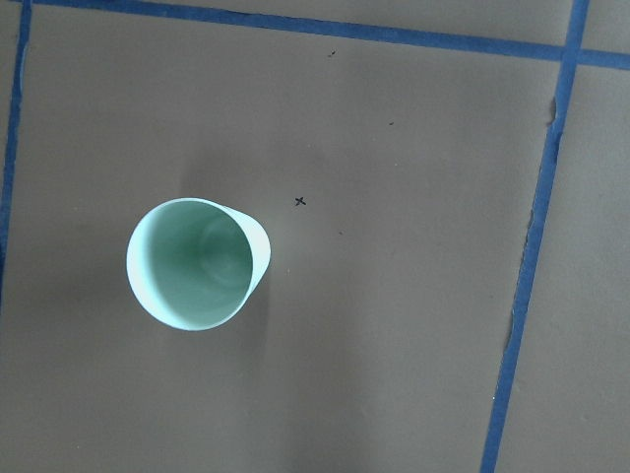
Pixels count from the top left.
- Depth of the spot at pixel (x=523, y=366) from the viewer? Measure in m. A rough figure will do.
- 0.32m
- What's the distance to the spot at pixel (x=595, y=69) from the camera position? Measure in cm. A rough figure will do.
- 30cm
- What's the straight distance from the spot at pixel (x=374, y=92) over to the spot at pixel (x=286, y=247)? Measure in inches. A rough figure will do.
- 5in
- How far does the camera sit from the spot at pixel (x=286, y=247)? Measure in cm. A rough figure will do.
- 34cm
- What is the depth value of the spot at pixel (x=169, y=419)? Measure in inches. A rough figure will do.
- 14in
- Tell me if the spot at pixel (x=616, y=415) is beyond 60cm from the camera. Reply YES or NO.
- NO
